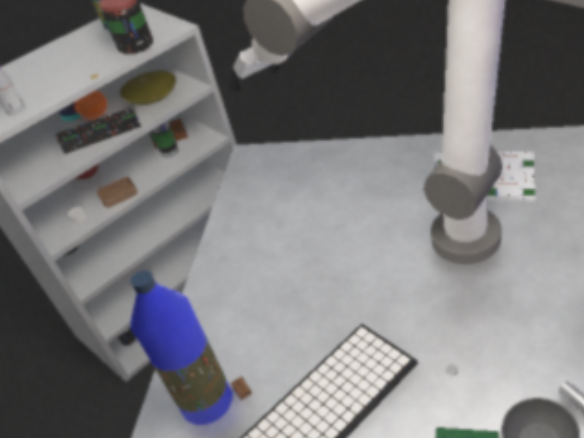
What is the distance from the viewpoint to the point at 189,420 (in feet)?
3.765

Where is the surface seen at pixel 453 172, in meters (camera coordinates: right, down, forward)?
(0.279, -0.080, 1.153)

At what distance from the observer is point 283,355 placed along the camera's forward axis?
1.212m

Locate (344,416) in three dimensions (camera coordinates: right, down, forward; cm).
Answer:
(8.5, 31.2, 107.7)

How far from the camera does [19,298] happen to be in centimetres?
243.7

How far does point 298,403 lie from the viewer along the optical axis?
1.114m

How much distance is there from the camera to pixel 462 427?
1.034 meters

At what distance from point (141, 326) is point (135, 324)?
12 mm

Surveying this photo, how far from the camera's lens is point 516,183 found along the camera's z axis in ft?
4.571

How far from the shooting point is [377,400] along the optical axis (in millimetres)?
1090

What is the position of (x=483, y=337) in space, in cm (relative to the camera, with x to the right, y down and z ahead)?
(33.0, 20.4, 114.6)

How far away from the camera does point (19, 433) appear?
2.026m

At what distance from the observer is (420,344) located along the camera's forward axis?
3.821ft
